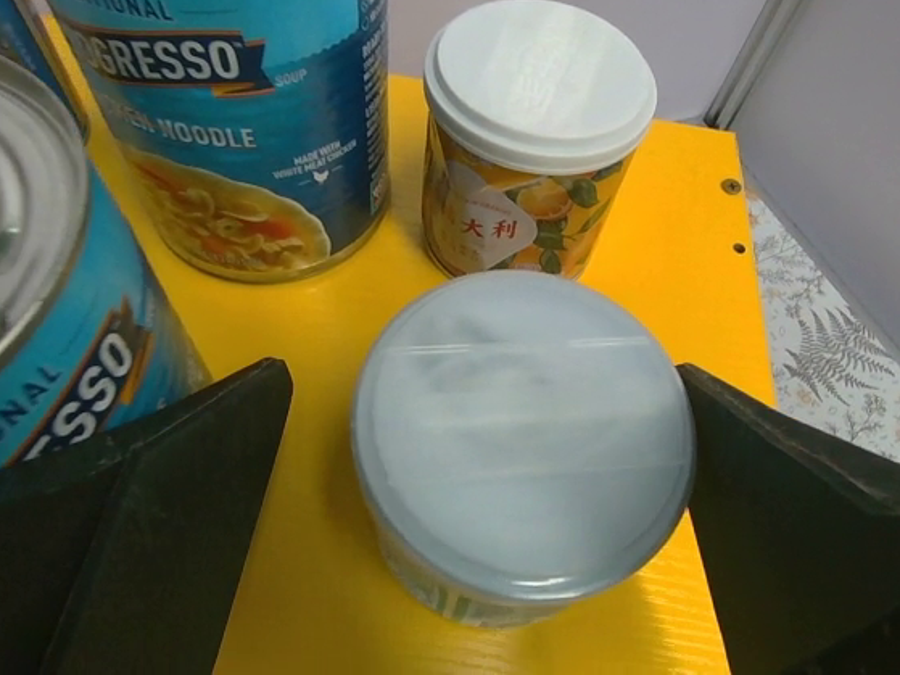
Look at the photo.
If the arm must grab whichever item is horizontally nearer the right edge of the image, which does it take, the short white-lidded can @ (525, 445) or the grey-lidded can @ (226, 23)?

the short white-lidded can

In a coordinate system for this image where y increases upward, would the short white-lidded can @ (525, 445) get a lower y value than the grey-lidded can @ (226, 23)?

yes

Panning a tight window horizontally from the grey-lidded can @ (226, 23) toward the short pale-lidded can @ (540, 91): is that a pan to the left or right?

right

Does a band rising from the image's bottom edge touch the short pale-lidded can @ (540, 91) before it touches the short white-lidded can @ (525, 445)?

no

